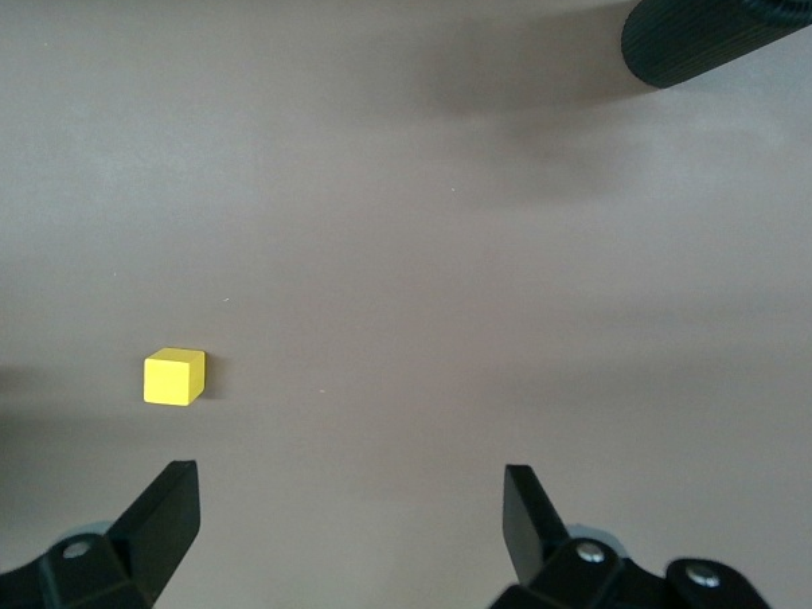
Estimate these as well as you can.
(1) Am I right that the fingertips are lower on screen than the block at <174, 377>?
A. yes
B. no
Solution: A
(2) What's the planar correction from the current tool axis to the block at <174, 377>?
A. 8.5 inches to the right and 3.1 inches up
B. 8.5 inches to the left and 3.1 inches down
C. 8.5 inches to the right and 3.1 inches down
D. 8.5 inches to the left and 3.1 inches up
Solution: B
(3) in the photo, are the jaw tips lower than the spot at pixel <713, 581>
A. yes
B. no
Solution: B
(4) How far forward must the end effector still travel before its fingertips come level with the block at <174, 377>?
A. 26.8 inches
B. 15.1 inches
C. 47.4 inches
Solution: B
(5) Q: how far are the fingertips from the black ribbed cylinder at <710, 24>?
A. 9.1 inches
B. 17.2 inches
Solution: B
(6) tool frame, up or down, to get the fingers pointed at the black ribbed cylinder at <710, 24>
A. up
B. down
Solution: A
